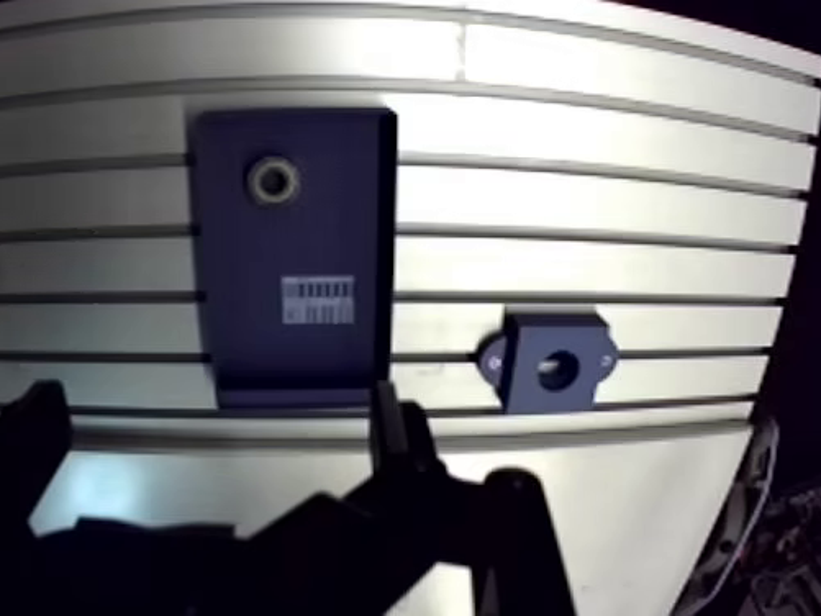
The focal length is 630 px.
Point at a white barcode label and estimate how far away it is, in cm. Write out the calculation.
Pixel: (317, 295)
Edges: (282, 300), (353, 300)
Size in the image = 353 − 282 = 71 px
True size ≈ 5.0 cm
Distance = focal length × true size ÷ size in the image = 630 × 5.0 ÷ 71 = 44.4 cm
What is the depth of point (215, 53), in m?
0.38
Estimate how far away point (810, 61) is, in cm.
37.1
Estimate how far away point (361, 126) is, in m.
0.40
